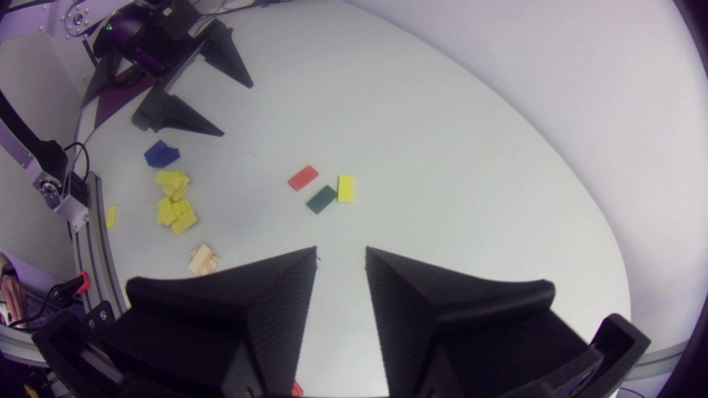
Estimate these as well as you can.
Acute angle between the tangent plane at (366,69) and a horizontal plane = 0°
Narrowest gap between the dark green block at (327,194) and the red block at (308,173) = 0.9 inches
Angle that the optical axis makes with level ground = 63°
